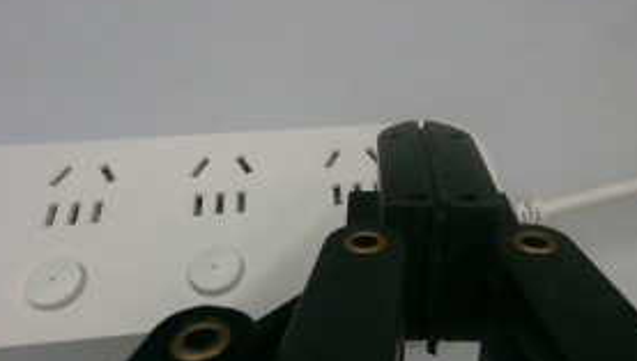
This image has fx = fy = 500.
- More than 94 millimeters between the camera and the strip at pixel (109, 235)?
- Yes
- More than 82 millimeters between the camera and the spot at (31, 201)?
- Yes
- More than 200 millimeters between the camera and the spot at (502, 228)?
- No
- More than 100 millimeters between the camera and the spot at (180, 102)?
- Yes
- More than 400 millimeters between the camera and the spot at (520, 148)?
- No
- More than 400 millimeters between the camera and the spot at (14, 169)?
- No
